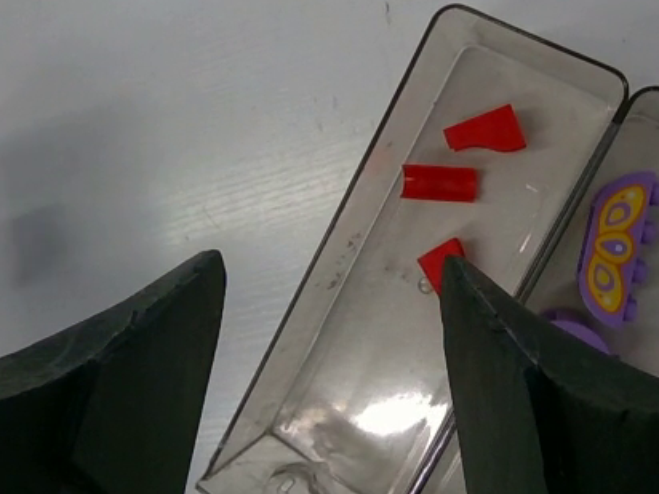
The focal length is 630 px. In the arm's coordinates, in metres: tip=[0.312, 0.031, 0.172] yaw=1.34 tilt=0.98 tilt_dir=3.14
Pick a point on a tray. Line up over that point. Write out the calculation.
Tray: pixel (357, 362)
Going straight down, the gripper lands at: (452, 248)
Error right in the picture ~ -0.048 m
Error up in the picture ~ -0.057 m
Picture right, in the arm's axes = (cos(yaw), sin(yaw)) = (cos(1.34), sin(1.34)) = (0.229, 0.973)
Picture up, in the arm's axes = (-sin(yaw), cos(yaw)) = (-0.973, 0.229)
Move = error right * picture right + error up * picture up = -0.048 * (0.229, 0.973) + (-0.057) * (-0.973, 0.229) = (0.044, -0.060) m
Goal = tip + move = (0.312, 0.031) + (0.044, -0.060) = (0.356, -0.029) m
Distance to move = sqrt(0.044**2 + (-0.060)**2) = 0.074 m
Lined up before moving (within 0.02 m)? 0.074 >= 0.02, so no
